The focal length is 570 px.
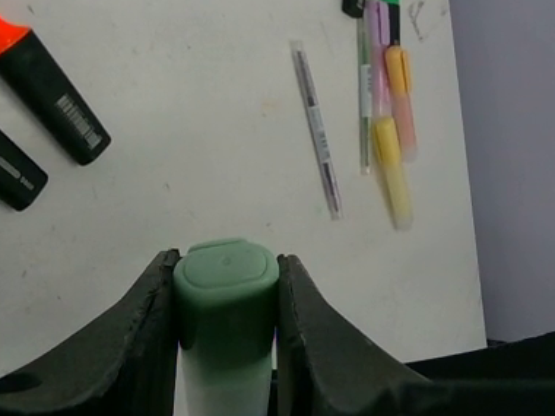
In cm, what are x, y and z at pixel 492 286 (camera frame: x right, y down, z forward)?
(28.7, 10.4, 77.2)

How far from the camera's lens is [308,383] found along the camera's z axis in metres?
0.07

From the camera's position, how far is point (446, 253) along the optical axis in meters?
0.66

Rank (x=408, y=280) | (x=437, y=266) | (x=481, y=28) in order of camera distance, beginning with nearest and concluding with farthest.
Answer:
(x=408, y=280), (x=437, y=266), (x=481, y=28)

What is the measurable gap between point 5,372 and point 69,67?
161mm

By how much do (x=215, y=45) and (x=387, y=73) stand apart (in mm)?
204

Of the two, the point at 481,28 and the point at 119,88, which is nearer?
the point at 119,88

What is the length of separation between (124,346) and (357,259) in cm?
44.4

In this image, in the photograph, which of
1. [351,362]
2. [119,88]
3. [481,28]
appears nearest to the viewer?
[351,362]

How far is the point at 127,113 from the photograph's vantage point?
0.34m

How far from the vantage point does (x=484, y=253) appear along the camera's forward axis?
0.77 meters

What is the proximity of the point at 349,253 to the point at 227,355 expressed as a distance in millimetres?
383

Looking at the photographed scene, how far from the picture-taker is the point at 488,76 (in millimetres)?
702

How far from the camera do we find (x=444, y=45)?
65.2 centimetres

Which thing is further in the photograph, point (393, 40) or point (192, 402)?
point (393, 40)

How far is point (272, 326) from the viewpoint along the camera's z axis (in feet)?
0.44

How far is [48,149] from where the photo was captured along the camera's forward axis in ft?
0.98

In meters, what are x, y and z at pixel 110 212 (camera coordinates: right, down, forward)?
(-0.096, 0.002, 0.328)

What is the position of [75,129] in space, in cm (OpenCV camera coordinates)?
(-10.7, -4.2, 29.6)

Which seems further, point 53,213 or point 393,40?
point 393,40

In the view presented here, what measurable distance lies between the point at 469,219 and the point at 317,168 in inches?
12.14

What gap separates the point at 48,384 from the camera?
70 mm

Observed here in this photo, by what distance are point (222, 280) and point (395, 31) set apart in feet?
1.55
